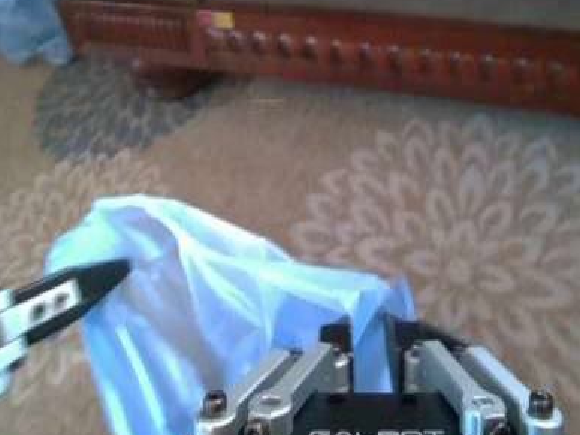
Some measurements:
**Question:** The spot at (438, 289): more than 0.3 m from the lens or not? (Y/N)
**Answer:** Y

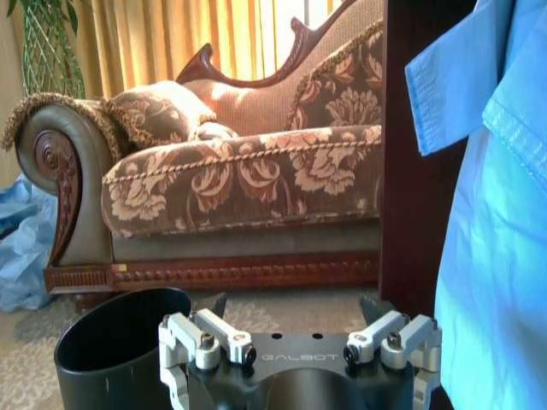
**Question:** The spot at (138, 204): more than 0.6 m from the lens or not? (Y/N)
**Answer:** Y

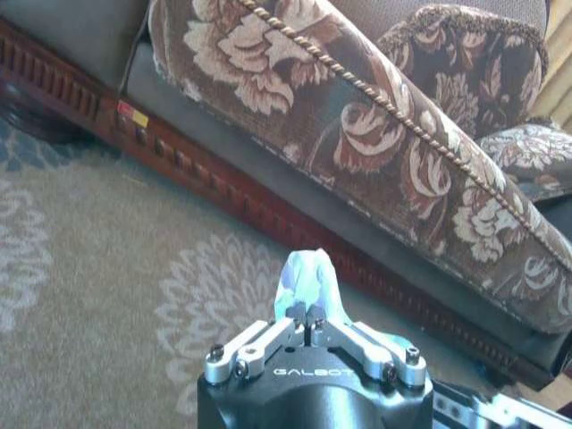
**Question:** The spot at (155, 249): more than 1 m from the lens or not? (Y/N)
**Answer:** N

